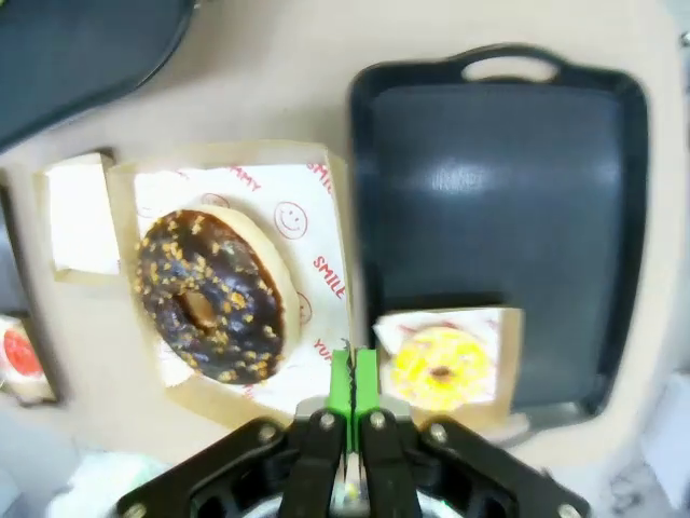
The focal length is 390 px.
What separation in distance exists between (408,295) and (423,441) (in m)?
0.286

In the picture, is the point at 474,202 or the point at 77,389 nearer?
the point at 474,202

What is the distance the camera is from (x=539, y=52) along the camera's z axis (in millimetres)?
259

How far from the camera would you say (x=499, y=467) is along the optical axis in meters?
0.080

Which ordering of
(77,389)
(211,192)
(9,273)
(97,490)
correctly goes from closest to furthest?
1. (211,192)
2. (9,273)
3. (77,389)
4. (97,490)

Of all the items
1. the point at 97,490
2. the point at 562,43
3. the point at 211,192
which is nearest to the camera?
the point at 211,192

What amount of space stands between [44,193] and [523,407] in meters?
0.647

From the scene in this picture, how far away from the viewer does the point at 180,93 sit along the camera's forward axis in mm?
336

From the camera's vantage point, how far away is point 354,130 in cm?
31.0

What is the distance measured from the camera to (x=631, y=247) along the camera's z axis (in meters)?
0.322

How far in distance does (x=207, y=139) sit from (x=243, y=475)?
1.098 ft

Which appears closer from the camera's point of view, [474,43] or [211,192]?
[211,192]

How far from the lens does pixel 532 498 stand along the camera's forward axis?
67mm

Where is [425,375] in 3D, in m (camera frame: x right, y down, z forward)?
(0.077, 0.103, 0.364)

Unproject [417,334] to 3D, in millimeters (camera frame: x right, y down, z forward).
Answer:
(67, 61, 356)

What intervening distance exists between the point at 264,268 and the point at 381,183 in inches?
8.42

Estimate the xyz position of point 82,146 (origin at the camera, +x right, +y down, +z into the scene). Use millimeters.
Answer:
(-302, -140, 363)

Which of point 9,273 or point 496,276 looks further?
point 9,273

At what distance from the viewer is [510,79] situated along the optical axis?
11.71 inches

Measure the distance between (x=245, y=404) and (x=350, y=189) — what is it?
21.8 centimetres

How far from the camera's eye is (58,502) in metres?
0.543

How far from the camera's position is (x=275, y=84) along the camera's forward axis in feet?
1.070

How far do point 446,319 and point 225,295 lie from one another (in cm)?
24.4
